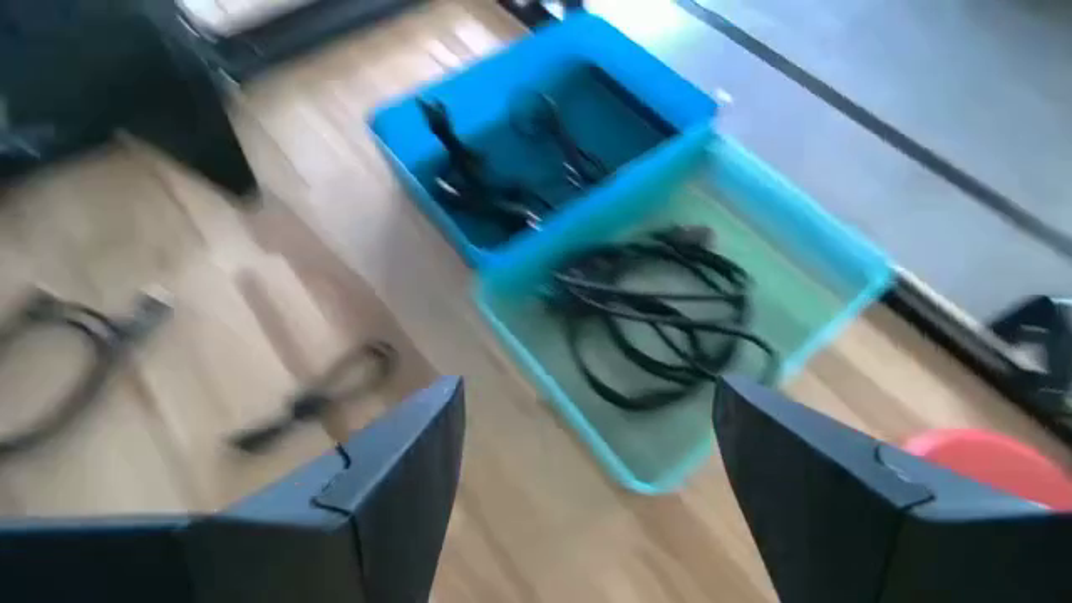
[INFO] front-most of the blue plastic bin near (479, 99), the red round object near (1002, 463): the red round object
